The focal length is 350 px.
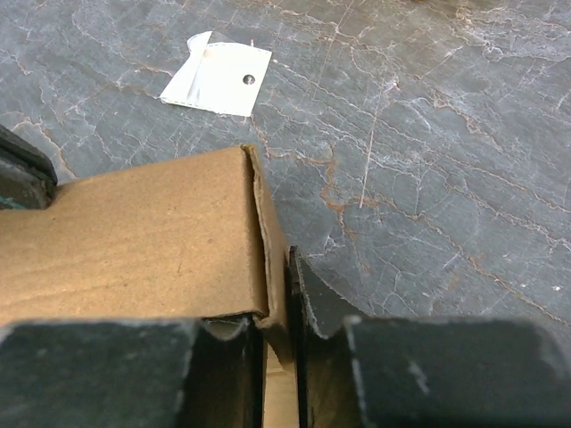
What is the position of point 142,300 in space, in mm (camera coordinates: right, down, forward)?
(-32, 19, 77)

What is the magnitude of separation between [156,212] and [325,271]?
0.100m

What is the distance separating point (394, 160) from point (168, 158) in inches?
5.29

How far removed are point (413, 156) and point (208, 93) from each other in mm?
133

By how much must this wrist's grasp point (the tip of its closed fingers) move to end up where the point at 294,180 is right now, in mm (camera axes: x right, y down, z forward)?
(8, -37, 43)

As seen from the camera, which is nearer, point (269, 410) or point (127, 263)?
point (127, 263)

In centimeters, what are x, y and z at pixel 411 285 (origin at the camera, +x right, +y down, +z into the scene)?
(5.9, 3.3, 16.0)

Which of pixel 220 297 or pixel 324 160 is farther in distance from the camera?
pixel 324 160

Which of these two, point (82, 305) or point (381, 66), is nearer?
point (82, 305)

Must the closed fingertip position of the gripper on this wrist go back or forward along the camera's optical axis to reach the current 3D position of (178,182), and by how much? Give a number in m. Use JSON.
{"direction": "back", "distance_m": 0.053}

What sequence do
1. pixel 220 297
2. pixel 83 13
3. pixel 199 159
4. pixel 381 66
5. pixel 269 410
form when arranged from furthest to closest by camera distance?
pixel 83 13 → pixel 381 66 → pixel 269 410 → pixel 199 159 → pixel 220 297

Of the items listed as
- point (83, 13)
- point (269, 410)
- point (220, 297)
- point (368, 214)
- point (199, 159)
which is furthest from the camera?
point (83, 13)

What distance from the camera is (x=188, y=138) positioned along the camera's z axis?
21.8 cm

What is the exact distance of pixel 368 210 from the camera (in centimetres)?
17.8

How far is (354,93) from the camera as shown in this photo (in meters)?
0.205

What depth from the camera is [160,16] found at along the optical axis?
10.57 inches

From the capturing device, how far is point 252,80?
0.734 feet

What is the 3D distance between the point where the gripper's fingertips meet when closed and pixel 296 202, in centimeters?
4.6

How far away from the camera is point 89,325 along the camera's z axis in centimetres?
3.4

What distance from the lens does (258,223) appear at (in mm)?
95

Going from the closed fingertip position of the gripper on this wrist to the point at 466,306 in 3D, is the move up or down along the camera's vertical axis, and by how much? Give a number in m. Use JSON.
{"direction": "down", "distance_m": 0.022}

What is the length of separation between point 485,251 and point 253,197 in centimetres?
12.1

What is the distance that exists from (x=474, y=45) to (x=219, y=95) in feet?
0.510

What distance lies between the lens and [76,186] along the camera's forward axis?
10.1 cm

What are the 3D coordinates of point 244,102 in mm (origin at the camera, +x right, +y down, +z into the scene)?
(-24, -70, 218)

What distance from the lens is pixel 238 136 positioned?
0.211m

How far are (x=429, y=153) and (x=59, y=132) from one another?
244mm
